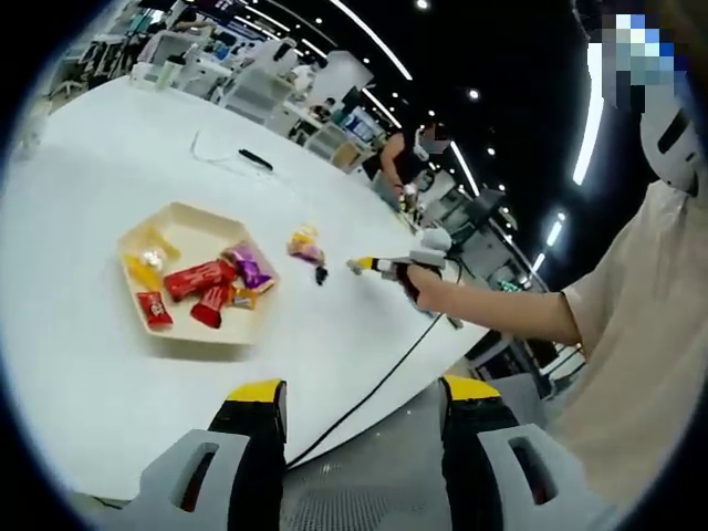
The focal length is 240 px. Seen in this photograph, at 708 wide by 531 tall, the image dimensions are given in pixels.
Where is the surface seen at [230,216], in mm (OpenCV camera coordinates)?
(-222, -96, 359)

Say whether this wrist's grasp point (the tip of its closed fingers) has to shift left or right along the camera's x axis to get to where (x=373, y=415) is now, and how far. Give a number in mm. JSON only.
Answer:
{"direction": "right", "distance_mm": 24}

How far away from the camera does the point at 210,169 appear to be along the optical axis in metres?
0.394

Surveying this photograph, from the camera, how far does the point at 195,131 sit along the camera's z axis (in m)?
0.439

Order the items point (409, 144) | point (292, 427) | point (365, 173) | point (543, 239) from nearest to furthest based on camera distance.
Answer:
1. point (292, 427)
2. point (409, 144)
3. point (365, 173)
4. point (543, 239)

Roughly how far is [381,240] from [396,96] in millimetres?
5247

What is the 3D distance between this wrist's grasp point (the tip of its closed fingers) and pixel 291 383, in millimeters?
165

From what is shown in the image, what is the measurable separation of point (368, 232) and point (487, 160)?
4831mm

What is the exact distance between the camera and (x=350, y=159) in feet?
11.408

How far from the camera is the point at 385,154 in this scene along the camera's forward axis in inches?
58.75

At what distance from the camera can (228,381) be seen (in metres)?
0.192

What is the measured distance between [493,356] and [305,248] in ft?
10.259

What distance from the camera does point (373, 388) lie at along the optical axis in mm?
330

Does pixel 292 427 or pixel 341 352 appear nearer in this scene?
pixel 292 427

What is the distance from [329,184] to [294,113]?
2155 millimetres

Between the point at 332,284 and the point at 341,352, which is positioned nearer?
the point at 341,352

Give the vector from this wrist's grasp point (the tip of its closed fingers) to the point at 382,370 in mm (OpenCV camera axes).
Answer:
(44, 120, 253)

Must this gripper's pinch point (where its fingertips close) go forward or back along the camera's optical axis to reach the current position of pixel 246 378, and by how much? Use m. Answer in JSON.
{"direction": "forward", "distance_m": 0.085}

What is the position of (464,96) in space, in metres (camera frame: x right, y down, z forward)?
(1.905, -3.129, 3.024)

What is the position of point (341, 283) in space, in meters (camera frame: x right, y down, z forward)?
(-0.034, 0.026, 0.476)

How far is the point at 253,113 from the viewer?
142.3 cm

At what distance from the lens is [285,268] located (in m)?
0.381

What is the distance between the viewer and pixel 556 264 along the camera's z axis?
4.013 metres

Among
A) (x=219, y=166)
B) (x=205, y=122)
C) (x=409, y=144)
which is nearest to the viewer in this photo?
(x=219, y=166)

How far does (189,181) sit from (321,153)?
2869 mm

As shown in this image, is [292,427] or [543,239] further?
[543,239]

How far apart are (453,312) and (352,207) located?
0.665 metres
